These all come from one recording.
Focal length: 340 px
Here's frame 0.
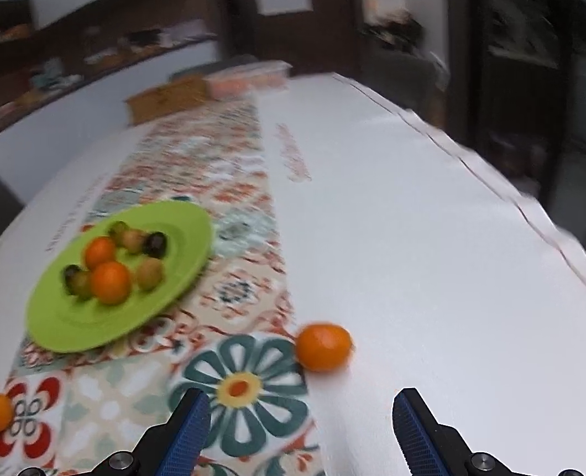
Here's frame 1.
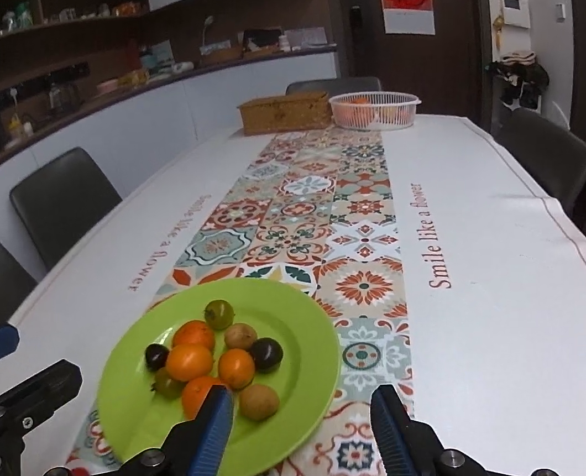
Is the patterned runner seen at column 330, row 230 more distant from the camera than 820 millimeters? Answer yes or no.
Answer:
no
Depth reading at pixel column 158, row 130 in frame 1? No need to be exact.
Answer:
1609 millimeters
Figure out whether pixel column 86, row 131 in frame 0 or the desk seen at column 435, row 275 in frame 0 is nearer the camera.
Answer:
the desk seen at column 435, row 275 in frame 0
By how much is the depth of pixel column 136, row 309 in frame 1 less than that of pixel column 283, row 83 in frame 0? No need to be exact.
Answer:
627 millimeters
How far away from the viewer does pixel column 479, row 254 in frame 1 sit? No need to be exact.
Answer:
365 millimeters
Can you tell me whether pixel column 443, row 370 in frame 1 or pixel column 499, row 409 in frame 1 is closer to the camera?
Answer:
pixel column 499, row 409 in frame 1
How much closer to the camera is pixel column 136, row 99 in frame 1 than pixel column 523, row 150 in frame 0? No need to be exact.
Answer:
269 millimeters
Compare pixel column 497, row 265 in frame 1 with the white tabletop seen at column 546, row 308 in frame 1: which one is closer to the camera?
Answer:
the white tabletop seen at column 546, row 308 in frame 1
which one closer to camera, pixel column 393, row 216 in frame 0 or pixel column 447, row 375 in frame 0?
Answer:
pixel column 447, row 375 in frame 0
